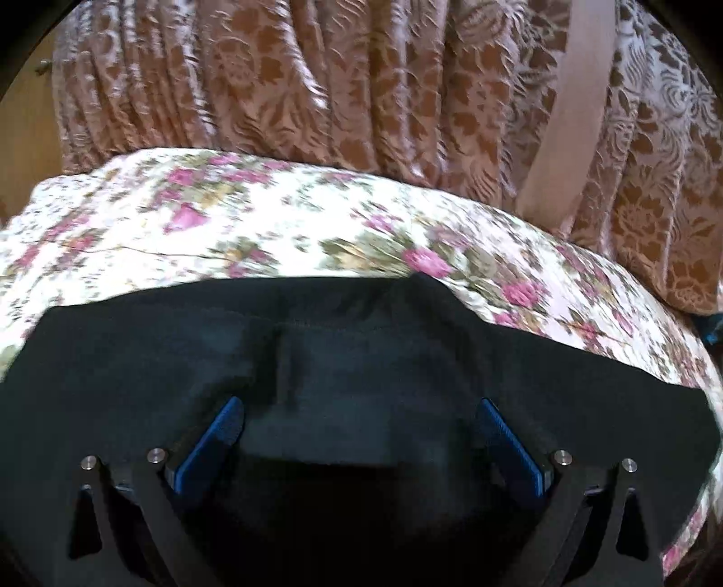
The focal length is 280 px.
Is the distance from the camera to the surface at (x=491, y=116) smaller than the distance from the camera to the surface at (x=496, y=184)?
A) Yes
B) No
A
Find the distance between the surface at (x=496, y=184) and the surface at (x=496, y=110).
A) 0.13 m
B) 0.21 m
C) 0.36 m
A
From where this photo was taken, how far away is the surface at (x=526, y=194)?
A) 0.17 m
B) 0.59 m
C) 0.25 m
D) 0.39 m
D
What's the distance to the surface at (x=512, y=452) from the camera position?
A) 0.17 m
B) 0.11 m
C) 0.07 m
C
What's the camera-distance offset of the surface at (x=225, y=117) beyond the surface at (x=496, y=110)?
A) 0.04 m
B) 0.08 m
B
Say the depth of the surface at (x=168, y=255).
A) 0.12 m
B) 0.20 m
B
